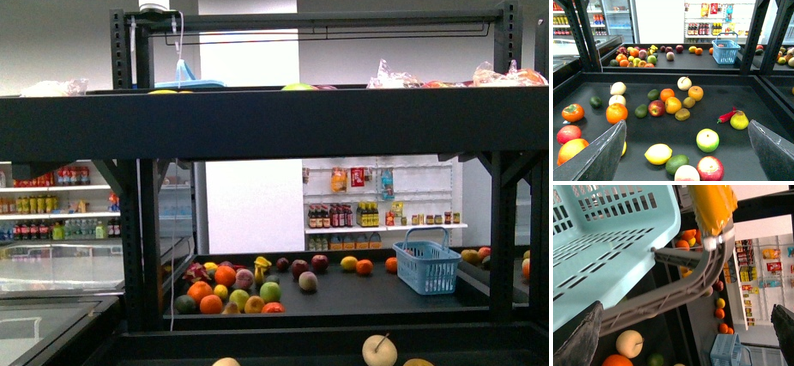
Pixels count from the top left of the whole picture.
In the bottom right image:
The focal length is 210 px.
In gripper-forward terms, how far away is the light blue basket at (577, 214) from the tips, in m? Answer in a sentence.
The approach depth from the fingertips to the light blue basket at (577, 214) is about 0.306 meters.
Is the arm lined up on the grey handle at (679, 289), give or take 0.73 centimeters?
no
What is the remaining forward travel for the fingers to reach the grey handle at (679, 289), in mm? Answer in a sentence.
Counting only the direction the gripper points, the grey handle at (679, 289) is ahead of the jaw tips by 40 millimeters.
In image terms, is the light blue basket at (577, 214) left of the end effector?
yes
